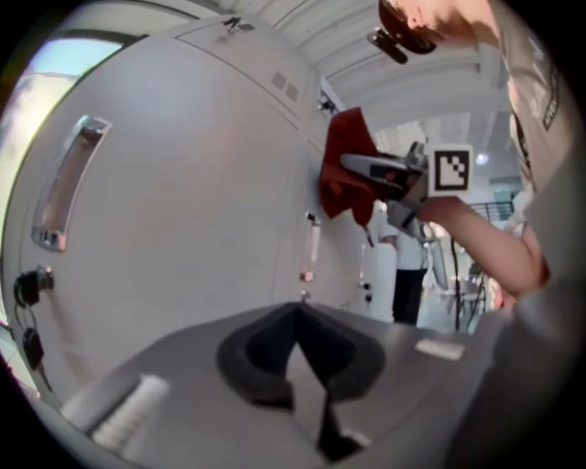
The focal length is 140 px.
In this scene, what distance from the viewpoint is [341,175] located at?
7.80 inches

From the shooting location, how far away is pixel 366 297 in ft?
1.262

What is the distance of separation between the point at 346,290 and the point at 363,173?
0.274 m

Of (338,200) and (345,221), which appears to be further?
(345,221)

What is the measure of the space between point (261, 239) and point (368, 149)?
0.197 metres

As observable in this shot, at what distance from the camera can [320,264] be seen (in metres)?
0.240

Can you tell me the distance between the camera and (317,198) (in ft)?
0.796

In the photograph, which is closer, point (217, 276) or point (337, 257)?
point (217, 276)

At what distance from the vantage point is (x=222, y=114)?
118 millimetres

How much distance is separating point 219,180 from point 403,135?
233.72 inches

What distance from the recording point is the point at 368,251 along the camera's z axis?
0.483 m

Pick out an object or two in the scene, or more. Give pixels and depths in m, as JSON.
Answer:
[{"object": "cloth", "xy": [348, 175], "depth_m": 0.197}]

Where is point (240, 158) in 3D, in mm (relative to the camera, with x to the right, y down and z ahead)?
(-60, -85, 138)

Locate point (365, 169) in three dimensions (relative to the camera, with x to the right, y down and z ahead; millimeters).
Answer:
(105, -96, 178)

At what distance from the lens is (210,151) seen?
0.113m

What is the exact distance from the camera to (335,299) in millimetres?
280

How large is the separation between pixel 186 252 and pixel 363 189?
0.222m

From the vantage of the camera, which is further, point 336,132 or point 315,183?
point 315,183
